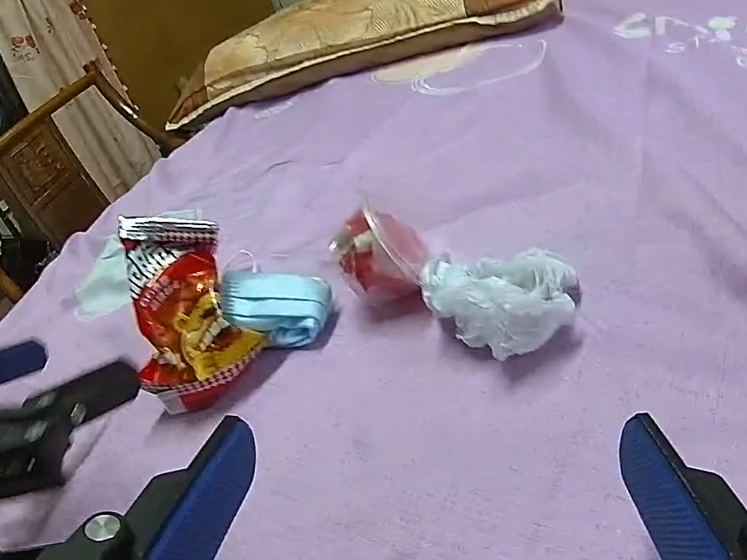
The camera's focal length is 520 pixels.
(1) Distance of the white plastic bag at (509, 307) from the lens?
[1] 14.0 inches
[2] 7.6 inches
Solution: 2
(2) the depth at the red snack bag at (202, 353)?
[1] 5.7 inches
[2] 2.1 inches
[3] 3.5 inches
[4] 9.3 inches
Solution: 4
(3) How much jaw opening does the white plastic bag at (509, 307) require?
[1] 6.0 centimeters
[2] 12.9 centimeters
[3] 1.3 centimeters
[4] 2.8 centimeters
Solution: 1
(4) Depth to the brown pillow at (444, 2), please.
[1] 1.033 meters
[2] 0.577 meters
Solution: 2
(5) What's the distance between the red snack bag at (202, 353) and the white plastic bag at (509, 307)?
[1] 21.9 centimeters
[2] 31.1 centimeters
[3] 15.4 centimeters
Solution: 3
